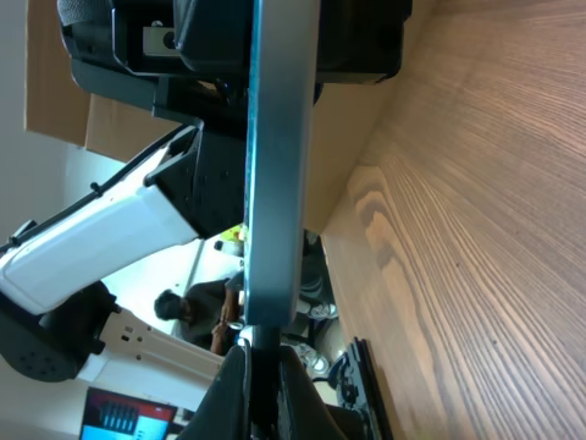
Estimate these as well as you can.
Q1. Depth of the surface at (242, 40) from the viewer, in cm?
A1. 11 centimeters or so.

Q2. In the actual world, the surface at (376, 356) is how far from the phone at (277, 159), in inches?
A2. About 22 inches, straight-line.

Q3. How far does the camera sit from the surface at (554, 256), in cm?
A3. About 34 centimeters from the camera.

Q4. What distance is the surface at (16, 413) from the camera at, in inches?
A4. 122 inches.

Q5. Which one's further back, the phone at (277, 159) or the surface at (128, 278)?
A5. The farther one is the surface at (128, 278).

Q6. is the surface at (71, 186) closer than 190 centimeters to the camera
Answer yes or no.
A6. no

